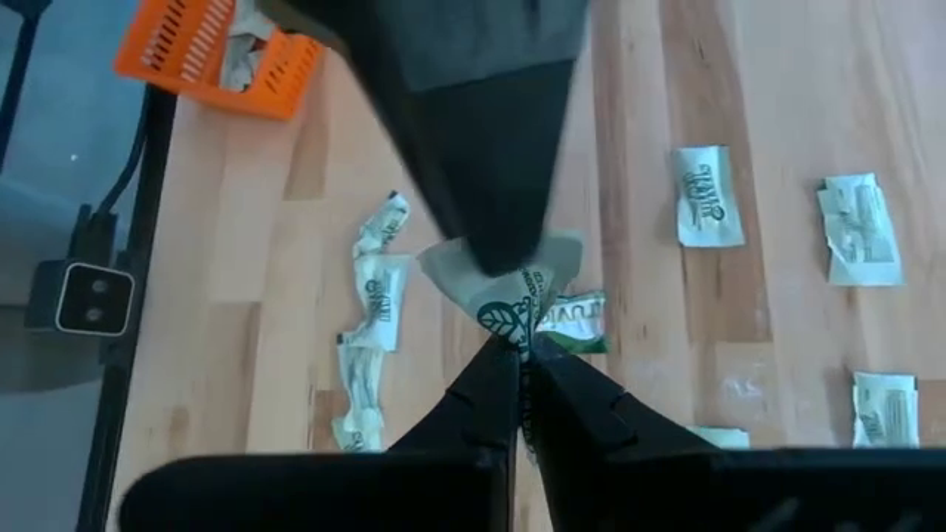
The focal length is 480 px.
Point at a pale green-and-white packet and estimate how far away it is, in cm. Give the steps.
Location: (859, 226)
Edges: (851, 176), (867, 284)
Span in pixels = √((867 - 851)² + (284 - 176)²) = 109 px
Actual span ≈ 6.0 cm
Depth = focal length · actual span / span in pixels = 480 · 6.0 / 109 = 26.4 cm
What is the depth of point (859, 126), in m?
0.269
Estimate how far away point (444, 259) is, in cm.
10.2
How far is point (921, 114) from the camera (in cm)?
26.4
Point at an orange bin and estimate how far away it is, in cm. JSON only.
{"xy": [175, 39], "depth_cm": 33.8}
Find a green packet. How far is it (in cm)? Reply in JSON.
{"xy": [572, 322], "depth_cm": 27.1}
